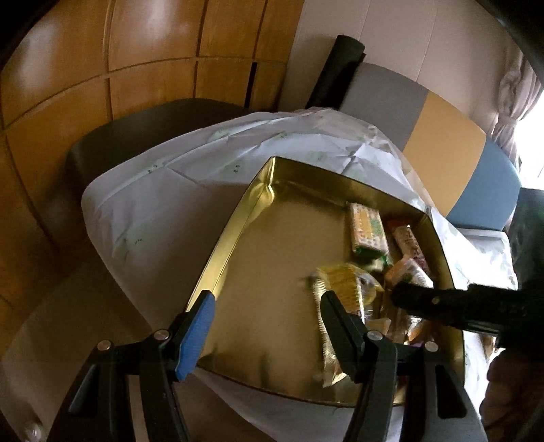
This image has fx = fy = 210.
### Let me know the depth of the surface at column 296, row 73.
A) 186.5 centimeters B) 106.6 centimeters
B

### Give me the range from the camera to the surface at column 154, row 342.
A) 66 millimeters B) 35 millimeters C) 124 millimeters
A

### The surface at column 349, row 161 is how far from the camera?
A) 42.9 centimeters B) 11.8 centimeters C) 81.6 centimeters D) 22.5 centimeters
A

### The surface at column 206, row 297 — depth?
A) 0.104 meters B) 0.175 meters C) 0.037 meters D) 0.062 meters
A

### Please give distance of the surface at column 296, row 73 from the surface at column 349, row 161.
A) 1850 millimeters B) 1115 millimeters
B

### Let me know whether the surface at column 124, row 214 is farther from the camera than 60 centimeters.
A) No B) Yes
A

